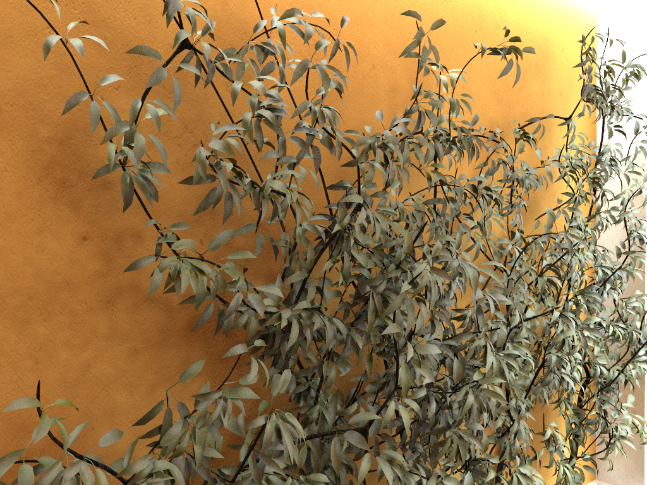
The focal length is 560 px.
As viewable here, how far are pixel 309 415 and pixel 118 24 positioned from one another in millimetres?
1143

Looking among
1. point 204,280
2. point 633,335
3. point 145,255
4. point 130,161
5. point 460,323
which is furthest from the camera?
point 633,335

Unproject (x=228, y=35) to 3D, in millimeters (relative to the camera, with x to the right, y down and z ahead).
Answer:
(-277, -605, 1635)

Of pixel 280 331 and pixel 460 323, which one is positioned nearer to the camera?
pixel 280 331

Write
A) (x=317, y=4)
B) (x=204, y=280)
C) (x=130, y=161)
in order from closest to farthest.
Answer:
(x=204, y=280)
(x=130, y=161)
(x=317, y=4)

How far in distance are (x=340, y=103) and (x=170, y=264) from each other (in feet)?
3.17

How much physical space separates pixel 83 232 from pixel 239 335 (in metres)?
0.54

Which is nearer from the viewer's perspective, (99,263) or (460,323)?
(99,263)

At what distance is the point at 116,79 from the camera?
1.30 metres

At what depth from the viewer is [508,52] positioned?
190cm

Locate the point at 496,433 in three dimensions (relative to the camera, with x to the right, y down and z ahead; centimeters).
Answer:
(64, 71, 208)

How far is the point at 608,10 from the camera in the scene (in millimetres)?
2977

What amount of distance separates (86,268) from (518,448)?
58.0 inches

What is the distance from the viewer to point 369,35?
1982 millimetres

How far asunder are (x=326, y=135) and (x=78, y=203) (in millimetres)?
659

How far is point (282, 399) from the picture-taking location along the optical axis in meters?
1.77

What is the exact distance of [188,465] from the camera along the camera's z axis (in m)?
1.29

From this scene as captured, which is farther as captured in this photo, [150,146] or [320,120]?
[150,146]

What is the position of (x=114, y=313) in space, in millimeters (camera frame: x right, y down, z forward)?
(-538, 182, 1438)

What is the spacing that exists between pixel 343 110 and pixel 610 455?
8.00ft

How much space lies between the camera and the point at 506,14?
250 centimetres

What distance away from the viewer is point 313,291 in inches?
58.6

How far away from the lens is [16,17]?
129 cm
